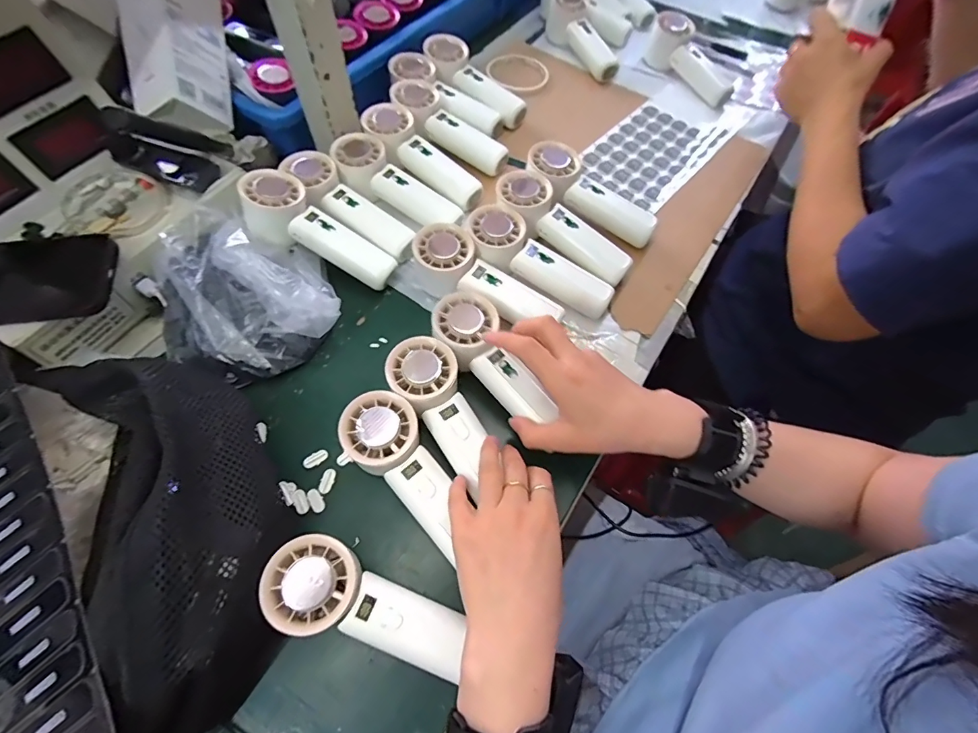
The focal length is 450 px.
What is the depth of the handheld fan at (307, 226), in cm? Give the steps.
Opposite edges: (237, 187), (396, 267)
Actual size ≈ 17.6 cm
Size in pixels = √((396 - 237)² + (267 - 187)²) = 178 px
Depth = focal length × actual size / size in pixels = 450 × 17.6 / 178 = 44.5 cm
